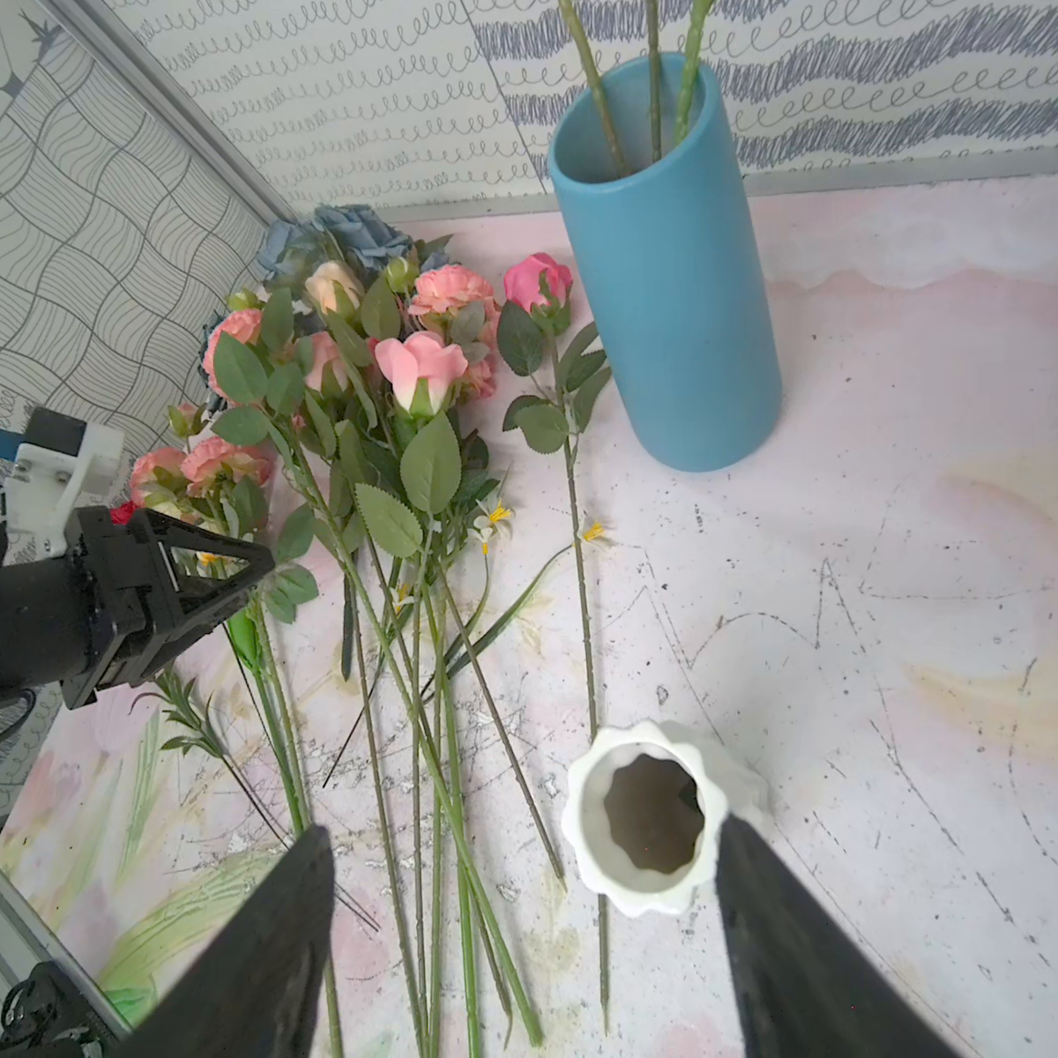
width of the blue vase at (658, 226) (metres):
0.08
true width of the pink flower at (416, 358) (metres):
0.06
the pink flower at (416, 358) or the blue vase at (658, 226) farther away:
pink flower
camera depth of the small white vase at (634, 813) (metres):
0.20
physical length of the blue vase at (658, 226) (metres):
0.21
